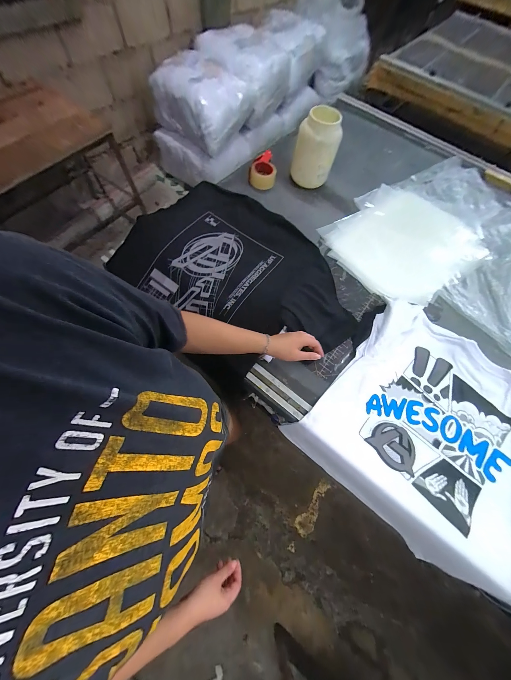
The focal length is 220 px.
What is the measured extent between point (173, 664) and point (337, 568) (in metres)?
0.873

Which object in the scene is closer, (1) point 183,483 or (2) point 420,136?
(1) point 183,483

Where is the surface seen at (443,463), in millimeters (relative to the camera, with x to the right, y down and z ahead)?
(495, 327, 580)

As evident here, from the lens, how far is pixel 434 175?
3.310ft

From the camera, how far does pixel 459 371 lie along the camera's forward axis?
0.682 metres

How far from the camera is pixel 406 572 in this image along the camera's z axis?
109.1 cm

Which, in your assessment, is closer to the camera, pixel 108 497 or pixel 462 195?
pixel 108 497

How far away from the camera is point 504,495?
55.7 cm

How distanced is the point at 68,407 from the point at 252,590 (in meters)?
1.498

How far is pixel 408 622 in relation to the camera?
1.046 metres

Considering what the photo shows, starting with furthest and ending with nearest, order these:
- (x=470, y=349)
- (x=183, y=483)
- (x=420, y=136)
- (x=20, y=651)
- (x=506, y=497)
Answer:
(x=420, y=136)
(x=470, y=349)
(x=506, y=497)
(x=183, y=483)
(x=20, y=651)

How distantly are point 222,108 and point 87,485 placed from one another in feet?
6.785

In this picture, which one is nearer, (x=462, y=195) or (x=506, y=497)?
(x=506, y=497)

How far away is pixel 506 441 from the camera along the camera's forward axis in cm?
61.0

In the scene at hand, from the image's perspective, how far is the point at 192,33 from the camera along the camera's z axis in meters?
1.346

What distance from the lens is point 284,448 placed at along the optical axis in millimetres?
1318

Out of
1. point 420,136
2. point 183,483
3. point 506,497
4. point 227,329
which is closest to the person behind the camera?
point 183,483

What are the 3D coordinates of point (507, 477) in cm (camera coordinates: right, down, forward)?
(65.6, 35.8, 57.3)

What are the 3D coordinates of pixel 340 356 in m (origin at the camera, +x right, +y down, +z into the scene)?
(0.264, 0.052, 0.685)

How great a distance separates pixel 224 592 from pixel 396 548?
117.9 cm

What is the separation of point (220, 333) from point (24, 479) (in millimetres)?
333

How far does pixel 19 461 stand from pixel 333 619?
163.9 centimetres

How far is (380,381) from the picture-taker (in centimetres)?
64.8
